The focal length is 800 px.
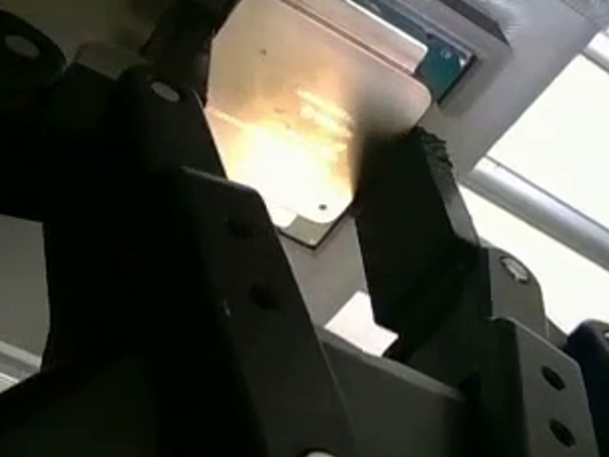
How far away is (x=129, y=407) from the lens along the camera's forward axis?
0.074 meters

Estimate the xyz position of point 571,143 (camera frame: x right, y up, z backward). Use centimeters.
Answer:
(6.0, 1.9, -18.0)

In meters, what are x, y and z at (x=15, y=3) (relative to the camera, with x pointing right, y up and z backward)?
(-0.055, 0.043, -0.145)

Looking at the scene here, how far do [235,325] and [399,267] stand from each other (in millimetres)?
66

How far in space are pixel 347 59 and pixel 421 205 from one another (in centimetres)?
2.9

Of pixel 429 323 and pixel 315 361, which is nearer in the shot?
pixel 315 361

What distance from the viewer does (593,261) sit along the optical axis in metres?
0.203

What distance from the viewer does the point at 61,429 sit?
0.068m

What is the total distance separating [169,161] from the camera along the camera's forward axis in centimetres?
9.7

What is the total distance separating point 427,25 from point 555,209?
70mm

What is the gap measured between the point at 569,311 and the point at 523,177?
4.7cm

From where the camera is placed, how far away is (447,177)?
144 mm

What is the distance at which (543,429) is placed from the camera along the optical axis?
0.088 m

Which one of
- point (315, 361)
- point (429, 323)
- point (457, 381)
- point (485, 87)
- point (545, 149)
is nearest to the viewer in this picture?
point (315, 361)

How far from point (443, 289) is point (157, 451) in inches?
2.58

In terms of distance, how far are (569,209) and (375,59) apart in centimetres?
7.7

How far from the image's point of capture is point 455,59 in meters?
0.146

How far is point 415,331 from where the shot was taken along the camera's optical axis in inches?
4.97

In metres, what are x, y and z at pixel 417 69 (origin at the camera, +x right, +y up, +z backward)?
(0.021, 0.029, -0.145)

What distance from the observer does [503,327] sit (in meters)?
0.103

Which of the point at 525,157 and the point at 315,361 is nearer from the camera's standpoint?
the point at 315,361

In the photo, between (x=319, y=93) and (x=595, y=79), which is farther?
(x=595, y=79)

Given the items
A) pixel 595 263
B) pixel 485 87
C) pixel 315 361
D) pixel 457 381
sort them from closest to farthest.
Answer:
pixel 315 361 → pixel 457 381 → pixel 485 87 → pixel 595 263
